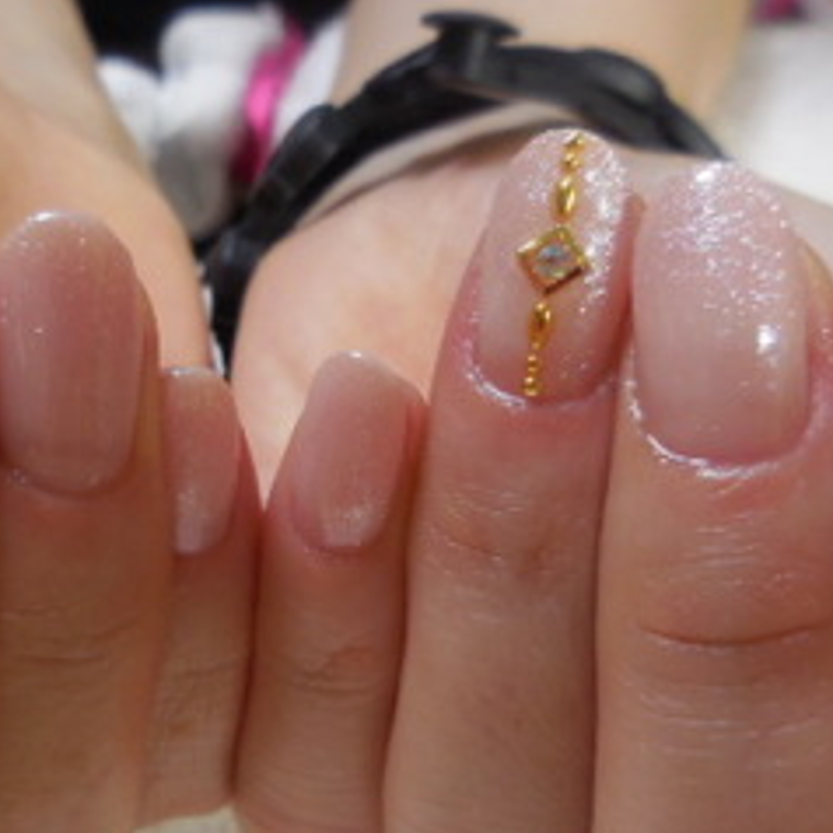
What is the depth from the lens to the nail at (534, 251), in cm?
9.4
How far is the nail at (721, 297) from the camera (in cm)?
8.7
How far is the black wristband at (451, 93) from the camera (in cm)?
16.5
